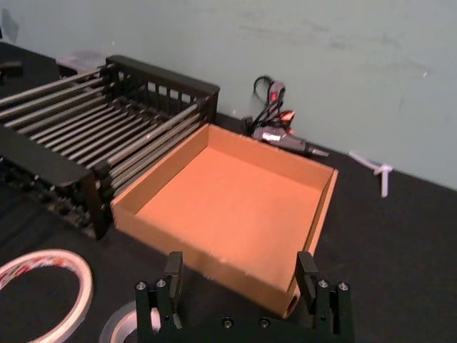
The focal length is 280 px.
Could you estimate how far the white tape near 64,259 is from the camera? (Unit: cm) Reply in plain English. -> I'd estimate 26.6 centimeters.
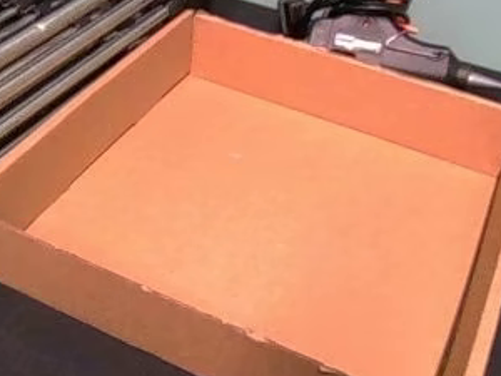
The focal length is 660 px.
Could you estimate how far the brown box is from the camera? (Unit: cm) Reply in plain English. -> I'd estimate 31.8 centimeters.
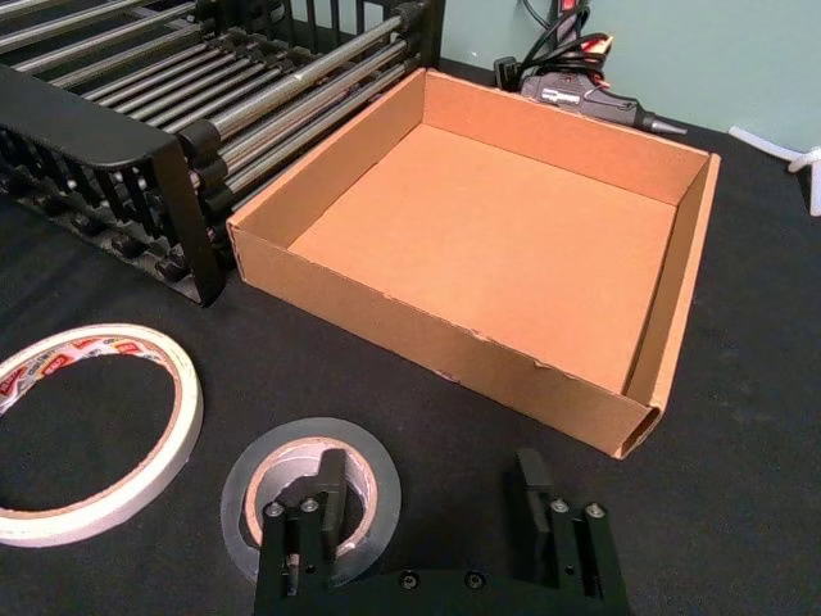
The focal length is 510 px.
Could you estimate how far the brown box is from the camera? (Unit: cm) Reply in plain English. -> I'd estimate 29.4 centimeters.
